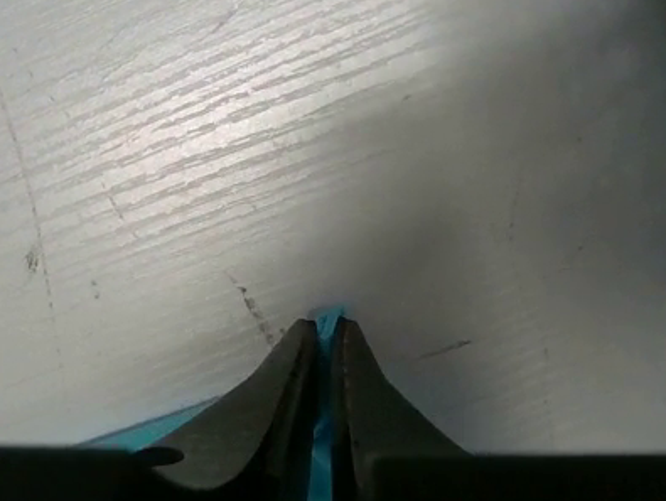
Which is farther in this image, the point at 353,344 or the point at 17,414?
the point at 17,414

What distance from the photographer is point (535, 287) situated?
14.6cm

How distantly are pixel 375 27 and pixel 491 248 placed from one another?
0.053 metres

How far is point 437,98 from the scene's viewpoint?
5.52 inches

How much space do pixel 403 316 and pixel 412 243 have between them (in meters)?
0.017

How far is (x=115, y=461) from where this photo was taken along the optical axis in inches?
1.33

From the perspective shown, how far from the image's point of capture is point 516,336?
14.8 cm

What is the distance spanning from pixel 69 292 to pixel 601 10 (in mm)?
130

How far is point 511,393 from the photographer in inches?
5.93

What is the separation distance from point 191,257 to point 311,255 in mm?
27

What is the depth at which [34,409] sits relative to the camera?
15.5cm

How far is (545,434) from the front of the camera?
0.499 feet

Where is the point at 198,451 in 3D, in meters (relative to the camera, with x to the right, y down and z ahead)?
(-0.016, 0.023, 0.076)

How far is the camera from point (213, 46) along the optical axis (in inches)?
5.51

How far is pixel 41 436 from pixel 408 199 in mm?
102

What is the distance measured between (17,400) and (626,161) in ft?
0.487

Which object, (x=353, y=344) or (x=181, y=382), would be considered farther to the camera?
(x=181, y=382)

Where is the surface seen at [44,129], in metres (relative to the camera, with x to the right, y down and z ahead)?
(-0.062, -0.026, 0.144)

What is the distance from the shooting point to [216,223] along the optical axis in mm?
146

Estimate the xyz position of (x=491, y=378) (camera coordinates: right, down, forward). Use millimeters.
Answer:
(37, 30, 150)
